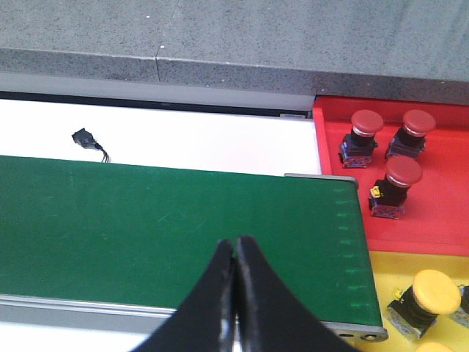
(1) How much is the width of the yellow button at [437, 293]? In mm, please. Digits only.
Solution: 38
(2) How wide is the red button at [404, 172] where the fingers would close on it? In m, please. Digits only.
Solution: 0.036
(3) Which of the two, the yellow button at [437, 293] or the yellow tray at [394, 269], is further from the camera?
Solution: yellow tray
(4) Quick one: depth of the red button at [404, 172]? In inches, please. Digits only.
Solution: 15.2
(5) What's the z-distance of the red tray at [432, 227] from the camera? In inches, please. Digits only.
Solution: 16.9
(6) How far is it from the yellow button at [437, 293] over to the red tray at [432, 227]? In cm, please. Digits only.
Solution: 14.9
